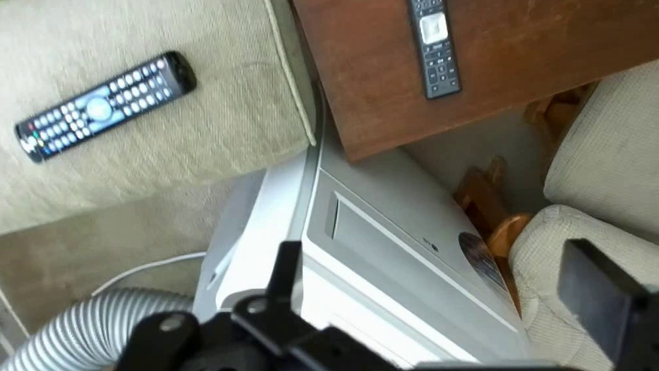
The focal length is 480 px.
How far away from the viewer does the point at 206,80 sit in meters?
0.541

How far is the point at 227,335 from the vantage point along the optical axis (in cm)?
11.1

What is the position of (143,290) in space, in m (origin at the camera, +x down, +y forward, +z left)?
(0.196, 0.902, 0.346)

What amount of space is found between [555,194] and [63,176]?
0.886 m

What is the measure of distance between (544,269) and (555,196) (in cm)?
16.0

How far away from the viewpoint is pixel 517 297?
0.987 meters

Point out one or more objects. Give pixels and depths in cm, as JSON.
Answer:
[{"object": "remote control", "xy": [433, 29], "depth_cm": 63.3}, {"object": "portable air conditioner", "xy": [390, 257], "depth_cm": 63.1}]

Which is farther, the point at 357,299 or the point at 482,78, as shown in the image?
the point at 482,78

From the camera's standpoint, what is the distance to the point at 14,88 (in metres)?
0.541

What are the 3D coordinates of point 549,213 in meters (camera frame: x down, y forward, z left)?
(0.056, 0.937, -0.434)

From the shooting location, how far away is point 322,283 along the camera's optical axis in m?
0.518

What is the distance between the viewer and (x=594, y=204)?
98.9 centimetres

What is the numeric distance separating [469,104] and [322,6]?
0.819 feet

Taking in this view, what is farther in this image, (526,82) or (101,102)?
(526,82)

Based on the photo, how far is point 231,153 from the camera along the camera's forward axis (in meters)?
0.583

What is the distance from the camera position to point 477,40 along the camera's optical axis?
0.661 meters

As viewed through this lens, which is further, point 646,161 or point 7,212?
point 646,161

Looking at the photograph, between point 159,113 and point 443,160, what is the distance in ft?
3.103
